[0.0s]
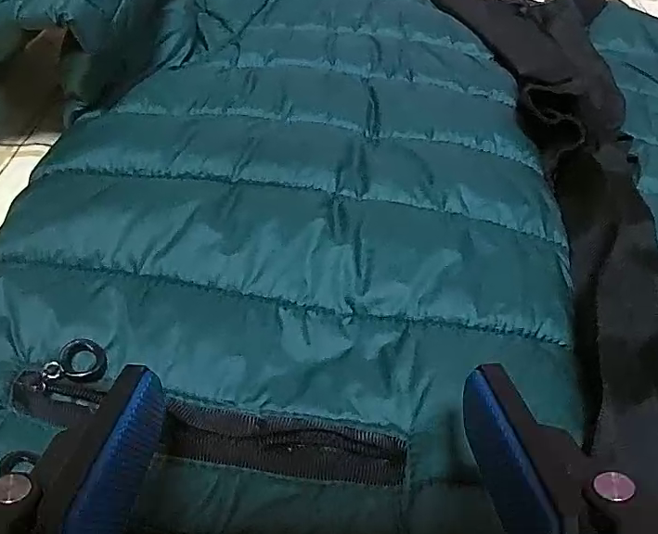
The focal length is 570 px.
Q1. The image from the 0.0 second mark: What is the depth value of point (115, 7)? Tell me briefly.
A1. Roughly 8.3 inches from the viewpoint.

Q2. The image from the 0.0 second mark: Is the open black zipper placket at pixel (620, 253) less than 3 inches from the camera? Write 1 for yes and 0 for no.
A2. 0

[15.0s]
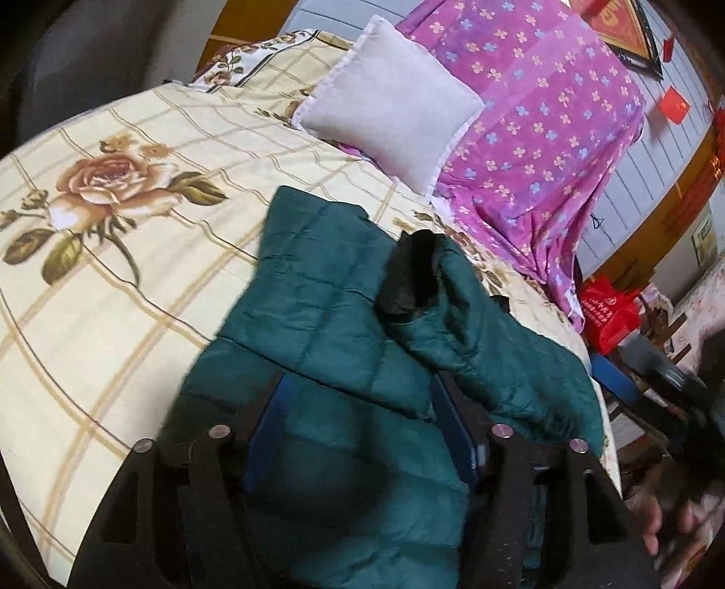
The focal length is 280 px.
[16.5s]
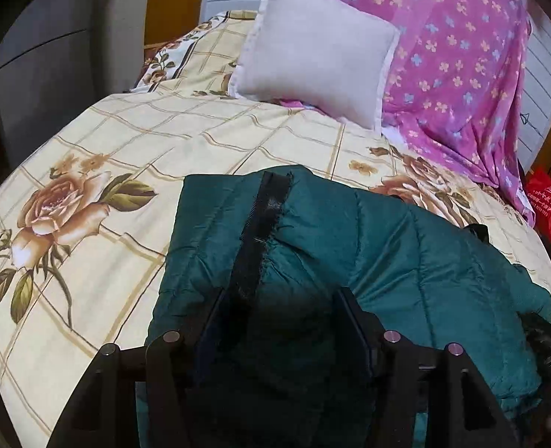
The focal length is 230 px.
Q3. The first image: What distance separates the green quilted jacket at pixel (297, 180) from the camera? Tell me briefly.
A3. About 8.1 inches from the camera.

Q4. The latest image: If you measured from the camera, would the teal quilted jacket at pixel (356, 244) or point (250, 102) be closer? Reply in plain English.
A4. The teal quilted jacket at pixel (356, 244), by the look of it.

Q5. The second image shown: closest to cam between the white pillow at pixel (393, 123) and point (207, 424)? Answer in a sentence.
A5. Point (207, 424) is closer.

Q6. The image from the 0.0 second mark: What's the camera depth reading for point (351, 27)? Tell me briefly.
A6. Roughly 12.2 inches.

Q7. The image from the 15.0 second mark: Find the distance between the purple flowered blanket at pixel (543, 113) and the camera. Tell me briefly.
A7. 23.6 inches, roughly.

